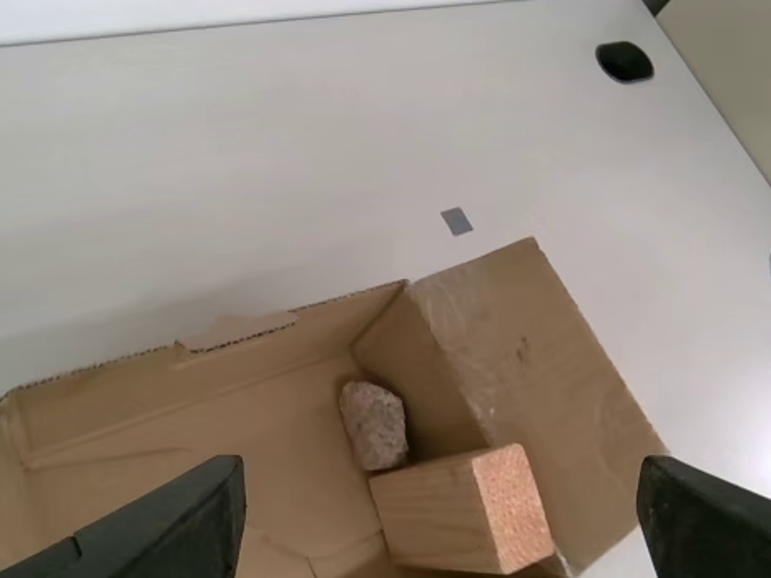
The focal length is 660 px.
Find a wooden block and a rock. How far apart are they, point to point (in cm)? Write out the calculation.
Wooden block: pixel (462, 512), depth: about 34.4 cm
Rock: pixel (374, 416), depth: about 43.1 cm
Offset across the image: about 6.5 cm
Depth offset = 43.1 - 34.4 = 8.7 cm
Total distance = sqrt(offset across the image^2 + depth offset^2) = sqrt(6.5^2 + 8.7^2) = 10.9 cm
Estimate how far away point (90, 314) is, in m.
0.420
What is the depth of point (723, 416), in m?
0.626
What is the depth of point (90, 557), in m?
0.068
